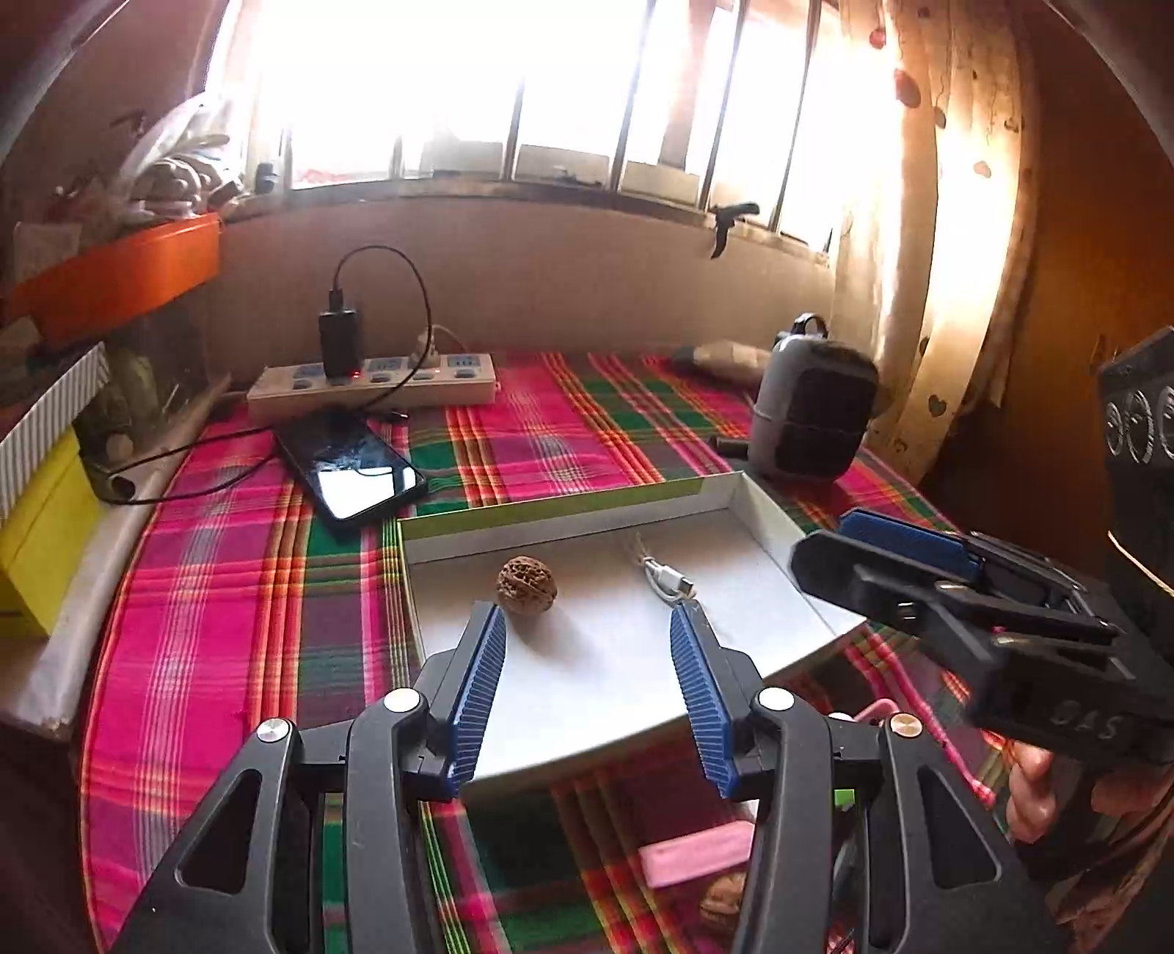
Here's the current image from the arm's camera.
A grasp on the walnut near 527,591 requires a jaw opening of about 3.1 centimeters.
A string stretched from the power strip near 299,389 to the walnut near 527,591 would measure 31.6 centimeters.
